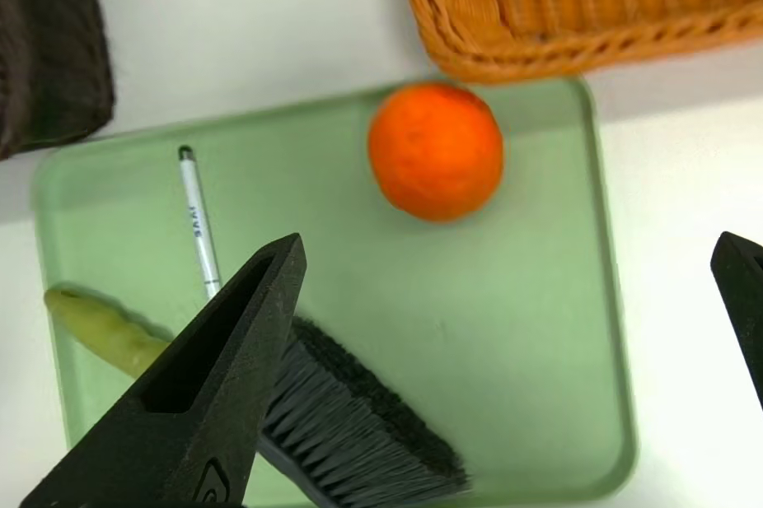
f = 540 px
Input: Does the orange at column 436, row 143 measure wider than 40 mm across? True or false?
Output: true
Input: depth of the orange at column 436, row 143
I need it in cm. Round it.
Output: 26 cm
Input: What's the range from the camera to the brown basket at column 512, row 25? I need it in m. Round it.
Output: 0.32 m
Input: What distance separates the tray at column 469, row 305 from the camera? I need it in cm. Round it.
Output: 34 cm
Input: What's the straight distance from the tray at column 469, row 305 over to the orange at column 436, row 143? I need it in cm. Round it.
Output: 11 cm
